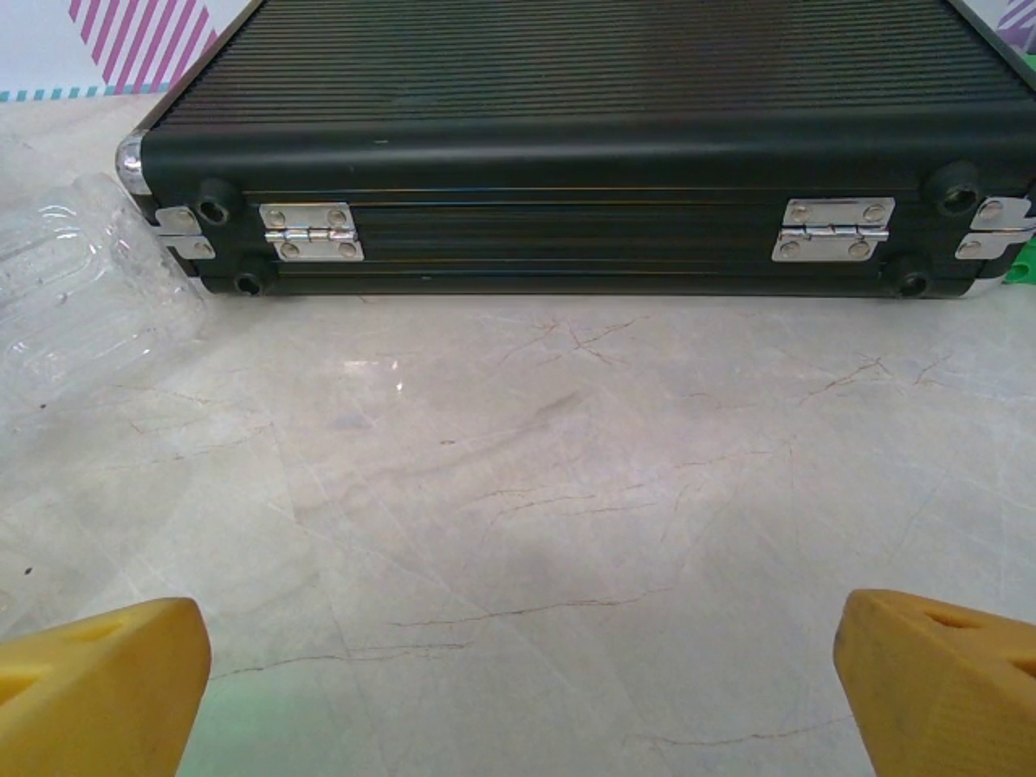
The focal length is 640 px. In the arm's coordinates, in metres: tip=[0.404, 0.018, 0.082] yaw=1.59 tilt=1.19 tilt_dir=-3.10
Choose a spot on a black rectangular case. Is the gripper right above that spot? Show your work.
Black rectangular case: at (353, 146)
Going straight down, the gripper lands at: (536, 748)
Error right in the image ≈ -0.050 m
Error up in the image ≈ 0.151 m
Image right, in the arm's axes = (cos(yaw), sin(yaw)) = (cos(1.59), sin(1.59)) = (-0.019, 1.000)
Image up, in the arm's axes = (-sin(yaw), cos(yaw)) = (-1.000, -0.019)
Move = error right × image right + error up × image up = -0.050 × (-0.019, 1.000) + 0.151 × (-1.000, -0.019) = (-0.150, -0.053) m
Target = tip + move = (0.404, 0.018) + (-0.150, -0.053) = (0.254, -0.035) m
Length of the move = √((-0.150)² + (-0.053)²) = 0.159 m
Lined up (within 0.02 m)? 0.159 ≥ 0.02, so no
